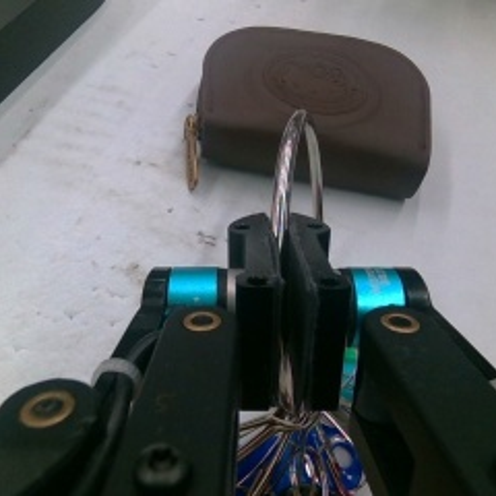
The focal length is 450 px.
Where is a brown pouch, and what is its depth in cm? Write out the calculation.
Pixel: (275, 71)
Opposite edges: (201, 85), (428, 128)
Span in pixels = sqrt((428 - 201)^2 + (128 - 85)^2) = 231 px
True span ≈ 10.2 cm
Distance from the camera = focal length * true span / span in pixels = 450 * 10.2 / 231 = 19.9 cm
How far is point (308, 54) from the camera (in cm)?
21.7
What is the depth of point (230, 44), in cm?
21.7
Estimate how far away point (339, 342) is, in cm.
8.2
